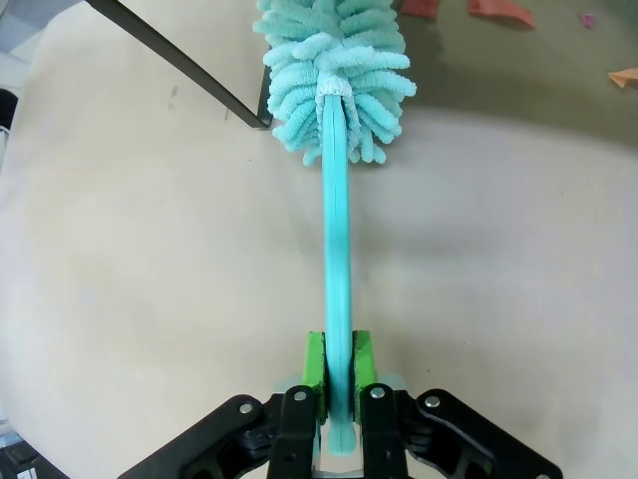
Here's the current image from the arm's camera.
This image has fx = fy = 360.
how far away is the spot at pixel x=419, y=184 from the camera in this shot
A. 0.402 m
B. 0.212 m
B. 0.212 m

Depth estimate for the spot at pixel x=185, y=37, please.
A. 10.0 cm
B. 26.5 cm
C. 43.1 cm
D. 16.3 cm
B. 26.5 cm

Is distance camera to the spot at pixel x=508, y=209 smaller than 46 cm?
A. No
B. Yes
B. Yes

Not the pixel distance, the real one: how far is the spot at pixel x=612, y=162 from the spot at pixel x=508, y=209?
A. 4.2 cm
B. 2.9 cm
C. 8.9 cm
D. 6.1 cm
C. 8.9 cm

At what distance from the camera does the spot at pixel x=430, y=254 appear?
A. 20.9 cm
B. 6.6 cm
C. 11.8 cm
A. 20.9 cm

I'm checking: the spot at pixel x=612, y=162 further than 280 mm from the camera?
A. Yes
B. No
B. No

